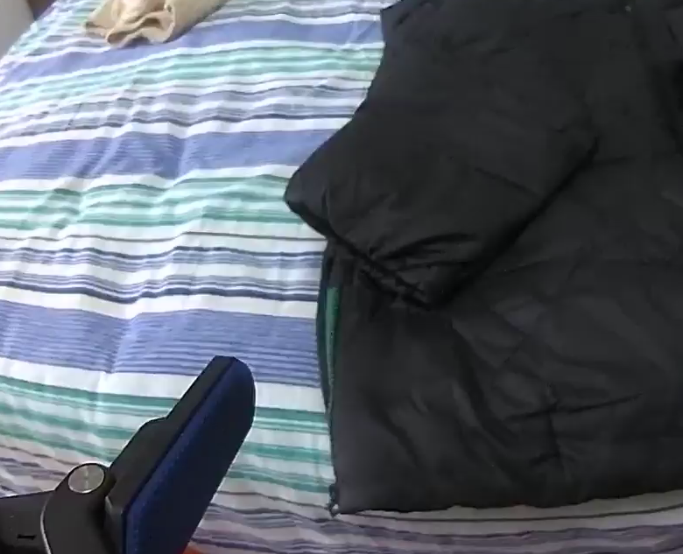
1. Estimate depth: the spot at column 534, row 160. (Unit: centimetres) Tell me briefly.
32.6cm from the camera.
2. camera to the spot at column 290, row 337 distance pls
(Unit: centimetres) Tell me briefly.
Close to 33.5cm.
3. Between the spot at column 598, row 227 and the spot at column 106, row 482, which is at greater depth? Answer in a sentence.
That's the spot at column 598, row 227.
4. Which is closer: the spot at column 521, row 235, the spot at column 674, row 425? Reply in plain English.
The spot at column 674, row 425, by the look of it.
5. need distance the spot at column 106, row 482 to the spot at column 227, row 329
(Unit: centimetres) Tell me briefly.
Close to 27.0cm.
6. the depth at the spot at column 227, row 329, in centimetres? Answer in a sentence.
The spot at column 227, row 329 sits about 35.0cm away.
